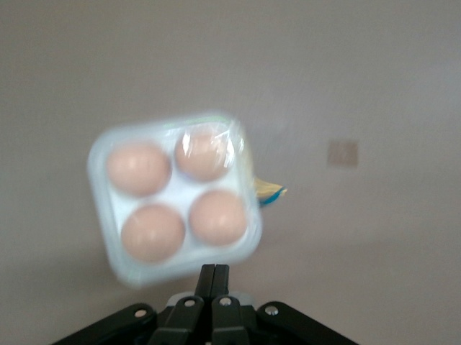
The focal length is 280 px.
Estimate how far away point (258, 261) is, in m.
0.24
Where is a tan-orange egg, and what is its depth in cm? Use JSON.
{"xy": [138, 167], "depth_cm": 17.8}
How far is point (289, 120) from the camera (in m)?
0.25
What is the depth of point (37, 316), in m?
0.21
